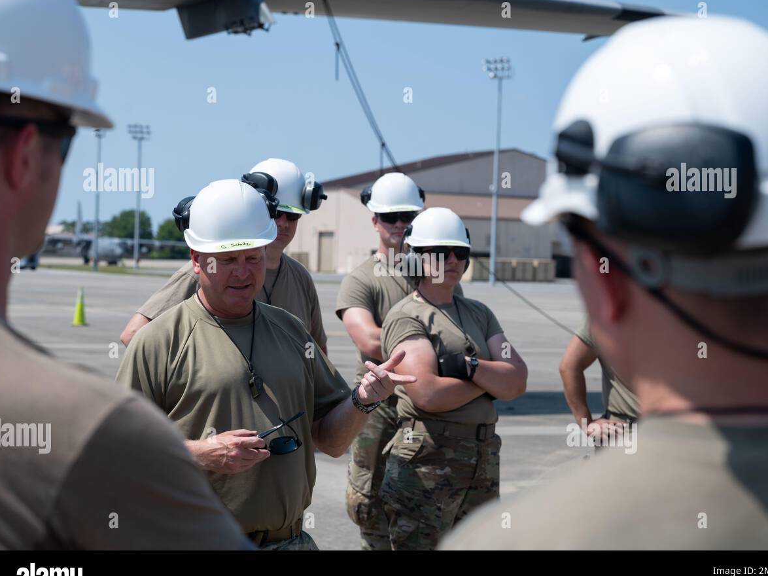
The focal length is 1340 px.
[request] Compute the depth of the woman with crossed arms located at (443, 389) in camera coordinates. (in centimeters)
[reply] About 399.1 cm.
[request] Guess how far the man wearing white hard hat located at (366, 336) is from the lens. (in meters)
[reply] About 4.457 m.
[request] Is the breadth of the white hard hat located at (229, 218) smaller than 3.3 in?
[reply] No.
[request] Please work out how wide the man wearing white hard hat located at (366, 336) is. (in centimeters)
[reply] About 40.4 cm.
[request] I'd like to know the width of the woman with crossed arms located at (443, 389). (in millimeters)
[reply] About 381 mm.
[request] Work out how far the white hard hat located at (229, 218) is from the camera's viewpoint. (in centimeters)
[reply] About 346.2 cm.
